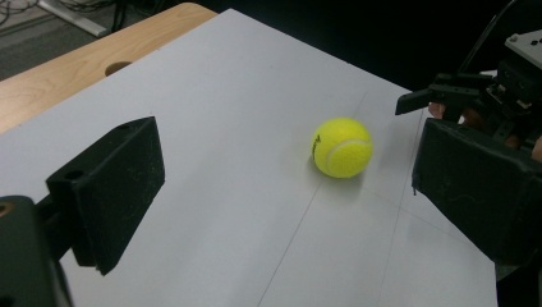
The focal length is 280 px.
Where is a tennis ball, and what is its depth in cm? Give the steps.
Position in the image: (341, 137)
Edges: (312, 147), (371, 147)
Size in pixels = 371 - 312 = 59 px
Actual size ≈ 6.1 cm
Distance from the camera = focal length × actual size / size in pixels = 280 × 6.1 / 59 = 28.9 cm
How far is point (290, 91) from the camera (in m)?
0.41
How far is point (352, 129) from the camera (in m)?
0.29
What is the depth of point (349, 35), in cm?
104.0
